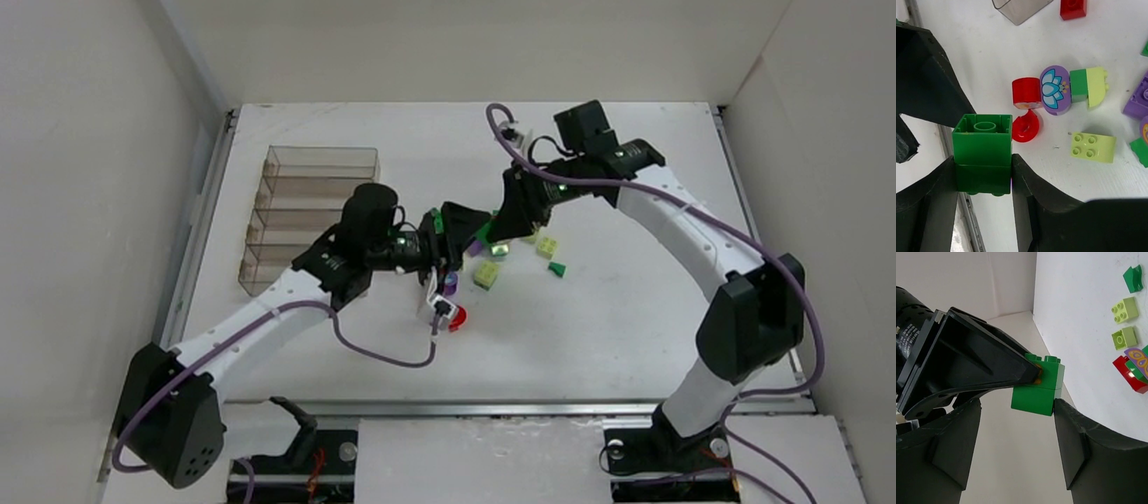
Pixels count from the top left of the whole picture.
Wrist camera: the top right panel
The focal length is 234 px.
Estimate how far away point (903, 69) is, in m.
0.17
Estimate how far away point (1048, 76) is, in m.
0.31
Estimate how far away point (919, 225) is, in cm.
6.9
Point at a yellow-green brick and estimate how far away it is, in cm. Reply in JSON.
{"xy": [1092, 146], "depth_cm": 27.2}
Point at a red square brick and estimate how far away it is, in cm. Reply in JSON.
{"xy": [1074, 3], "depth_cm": 31.1}
